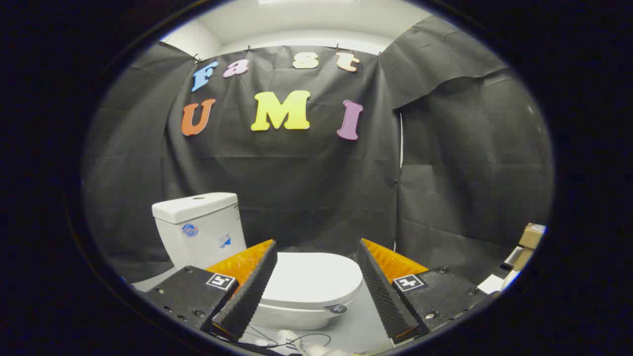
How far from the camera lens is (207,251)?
1.147 ft

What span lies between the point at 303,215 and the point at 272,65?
141.0cm

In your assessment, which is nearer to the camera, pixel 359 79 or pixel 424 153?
pixel 424 153

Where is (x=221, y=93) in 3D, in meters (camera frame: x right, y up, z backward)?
(-0.790, 0.786, -0.882)

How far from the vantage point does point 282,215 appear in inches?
43.94

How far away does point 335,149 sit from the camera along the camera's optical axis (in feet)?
3.485

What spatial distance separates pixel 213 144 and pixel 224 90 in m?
0.519

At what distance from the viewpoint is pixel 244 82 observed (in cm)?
89.4

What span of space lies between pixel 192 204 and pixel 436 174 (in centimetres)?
102.4

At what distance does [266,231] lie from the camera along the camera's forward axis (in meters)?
1.127

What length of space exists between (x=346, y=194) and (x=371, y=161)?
0.319 m

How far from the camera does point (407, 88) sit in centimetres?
75.6

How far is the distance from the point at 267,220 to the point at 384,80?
1.543 meters

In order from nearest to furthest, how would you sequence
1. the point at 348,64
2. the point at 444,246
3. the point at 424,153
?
the point at 444,246 < the point at 424,153 < the point at 348,64

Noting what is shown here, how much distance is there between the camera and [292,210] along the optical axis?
1.115 metres

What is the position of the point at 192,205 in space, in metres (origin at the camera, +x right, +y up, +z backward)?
(-0.353, -0.081, -0.325)

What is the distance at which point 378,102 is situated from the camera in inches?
38.74

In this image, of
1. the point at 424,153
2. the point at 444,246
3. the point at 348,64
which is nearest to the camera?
the point at 444,246

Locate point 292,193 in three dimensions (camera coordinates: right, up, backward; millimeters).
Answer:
(-198, -106, -1093)

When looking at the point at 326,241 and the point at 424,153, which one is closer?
the point at 424,153

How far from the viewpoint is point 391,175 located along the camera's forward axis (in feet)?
3.316

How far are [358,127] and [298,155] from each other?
1.550 feet

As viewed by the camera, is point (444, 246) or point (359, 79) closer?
point (444, 246)
